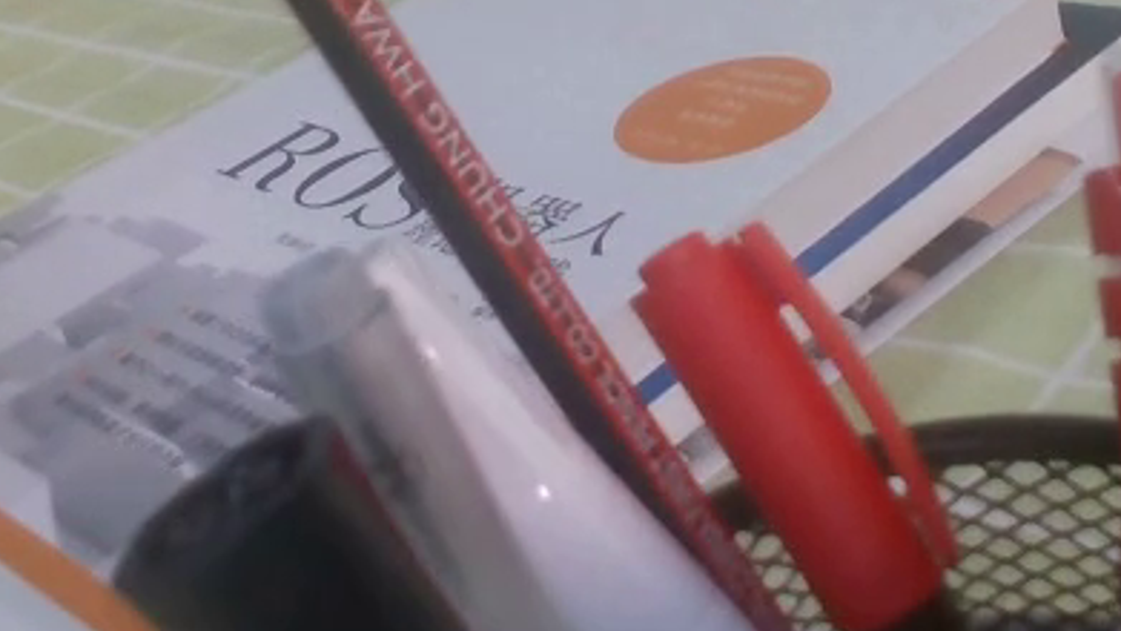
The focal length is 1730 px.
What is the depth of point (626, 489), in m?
0.158
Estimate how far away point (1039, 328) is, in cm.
35.7
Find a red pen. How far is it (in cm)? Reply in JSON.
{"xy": [873, 552], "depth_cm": 16.1}
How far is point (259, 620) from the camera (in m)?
0.105
